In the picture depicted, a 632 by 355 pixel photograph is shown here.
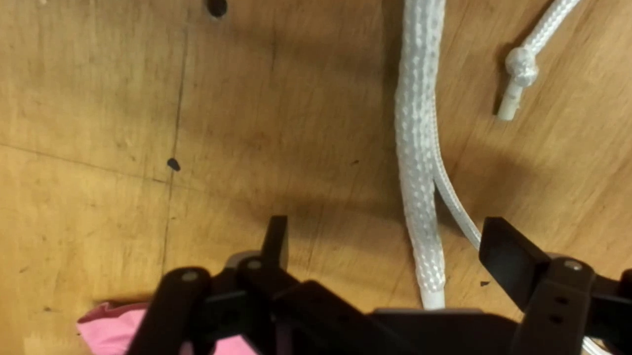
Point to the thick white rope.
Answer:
(418, 148)

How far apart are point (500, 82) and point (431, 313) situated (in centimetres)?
10.0

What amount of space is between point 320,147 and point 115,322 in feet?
0.46

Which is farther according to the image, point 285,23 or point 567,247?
point 567,247

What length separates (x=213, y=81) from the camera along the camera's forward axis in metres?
0.15

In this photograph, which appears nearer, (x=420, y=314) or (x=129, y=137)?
(x=420, y=314)

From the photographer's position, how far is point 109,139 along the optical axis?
0.16 metres

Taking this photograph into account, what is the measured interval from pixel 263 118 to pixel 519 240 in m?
0.11

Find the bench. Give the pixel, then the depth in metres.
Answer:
[296,124], 0.155 metres

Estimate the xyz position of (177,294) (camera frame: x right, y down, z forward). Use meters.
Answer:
(-0.039, 0.032, 0.100)

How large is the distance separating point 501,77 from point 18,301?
0.27 m

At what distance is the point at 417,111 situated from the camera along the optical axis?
0.14m

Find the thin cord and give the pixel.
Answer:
(550,25)

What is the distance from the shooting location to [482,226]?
17.4cm

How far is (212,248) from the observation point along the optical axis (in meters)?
0.18

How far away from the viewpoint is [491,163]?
160mm

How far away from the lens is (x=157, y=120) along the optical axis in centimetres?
15.6

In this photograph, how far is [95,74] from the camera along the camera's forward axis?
0.15 meters

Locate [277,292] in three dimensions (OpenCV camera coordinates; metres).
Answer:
(-0.011, 0.030, 0.097)

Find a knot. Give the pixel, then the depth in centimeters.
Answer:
[522, 66], 13.6 centimeters

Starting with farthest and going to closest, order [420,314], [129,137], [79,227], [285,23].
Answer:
[79,227] → [129,137] → [285,23] → [420,314]
